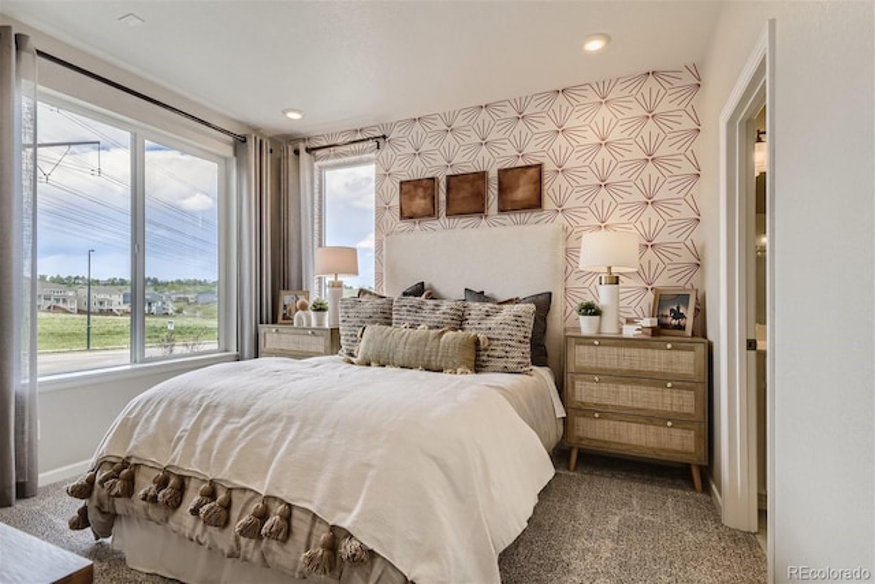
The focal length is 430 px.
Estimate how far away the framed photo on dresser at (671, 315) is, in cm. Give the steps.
Endpoints: (674, 287), (674, 336)
Actual size ≈ 31.4 cm
Size in the image = 336 - 287 = 49 px
Distance = focal length * actual size / size in the image = 430 * 31.4 / 49 = 275.6 cm
